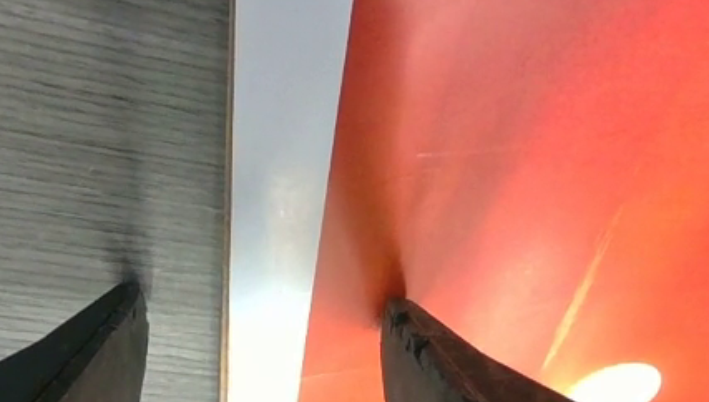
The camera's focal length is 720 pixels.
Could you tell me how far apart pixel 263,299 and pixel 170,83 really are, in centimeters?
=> 5.1 cm.
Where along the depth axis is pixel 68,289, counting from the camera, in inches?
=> 5.5 in.
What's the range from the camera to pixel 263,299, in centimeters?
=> 14.5 cm.
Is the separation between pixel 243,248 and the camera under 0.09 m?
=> No.
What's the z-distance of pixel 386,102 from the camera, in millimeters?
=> 119 mm.
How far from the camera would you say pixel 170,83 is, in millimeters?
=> 114 mm.
